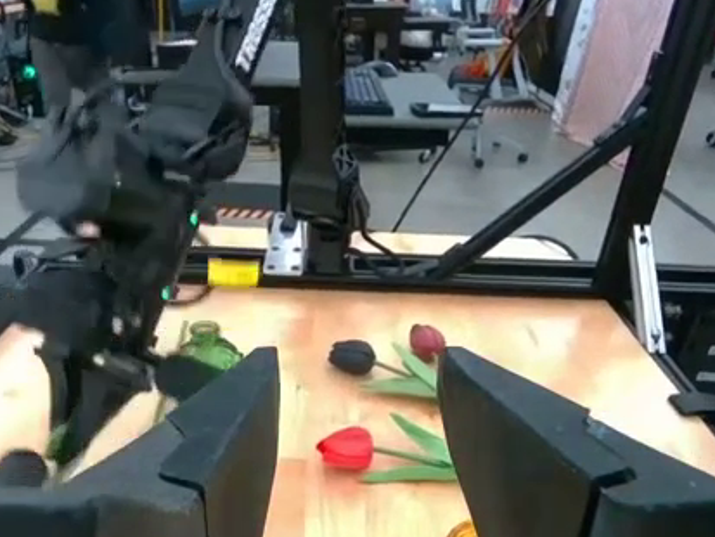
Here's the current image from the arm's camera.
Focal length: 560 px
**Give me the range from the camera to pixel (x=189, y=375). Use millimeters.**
356 millimeters.

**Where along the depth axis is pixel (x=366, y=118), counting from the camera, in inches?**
49.6 inches.

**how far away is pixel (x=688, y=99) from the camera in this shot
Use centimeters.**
63.7 centimeters.

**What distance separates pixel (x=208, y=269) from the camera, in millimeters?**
716 millimeters.

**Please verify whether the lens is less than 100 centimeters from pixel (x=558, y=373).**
Yes.

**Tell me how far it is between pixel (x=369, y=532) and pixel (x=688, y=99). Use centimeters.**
55.8 centimeters.

